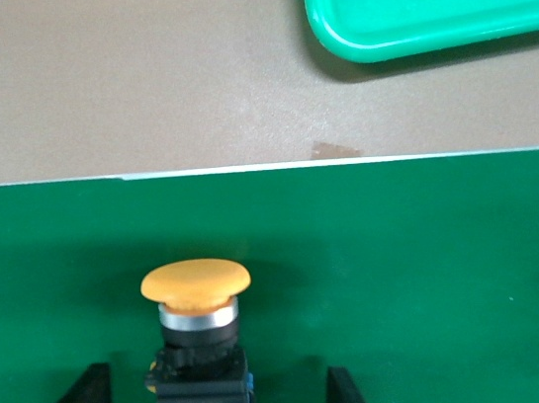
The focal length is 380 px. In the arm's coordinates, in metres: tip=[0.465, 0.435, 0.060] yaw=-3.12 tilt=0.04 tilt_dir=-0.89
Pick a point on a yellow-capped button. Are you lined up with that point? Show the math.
Yellow-capped button: at (193, 287)
Where the gripper would land: (222, 376)
Gap right in the image ~ -0.007 m
Gap up in the image ~ 0.044 m
Image right, in the arm's axes = (cos(yaw), sin(yaw)) = (cos(-3.12), sin(-3.12)) = (-1.000, -0.022)
Image up, in the arm's axes = (-sin(yaw), cos(yaw)) = (0.022, -1.000)
Move = gap right * image right + gap up * image up = -0.007 * (-1.000, -0.022) + 0.044 * (0.022, -1.000) = (0.008, -0.044) m
Goal = tip + move = (0.465, 0.435) + (0.008, -0.044) = (0.473, 0.391) m
Distance to move = sqrt(0.008**2 + (-0.044)**2) = 0.045 m
Lined up (within 0.02 m)? 0.045 >= 0.02, so no
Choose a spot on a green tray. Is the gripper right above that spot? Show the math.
Green tray: at (365, 31)
Where the gripper would land: (222, 376)
Gap right in the image ~ 0.077 m
Gap up in the image ~ 0.166 m
Image right, in the arm's axes = (cos(yaw), sin(yaw)) = (cos(-3.12), sin(-3.12)) = (-1.000, -0.022)
Image up, in the arm's axes = (-sin(yaw), cos(yaw)) = (0.022, -1.000)
Move = gap right * image right + gap up * image up = 0.077 * (-1.000, -0.022) + 0.166 * (0.022, -1.000) = (-0.073, -0.168) m
Goal = tip + move = (0.465, 0.435) + (-0.073, -0.168) = (0.392, 0.267) m
Distance to move = sqrt((-0.073)**2 + (-0.168)**2) = 0.183 m
Lined up (within 0.02 m)? 0.183 >= 0.02, so no
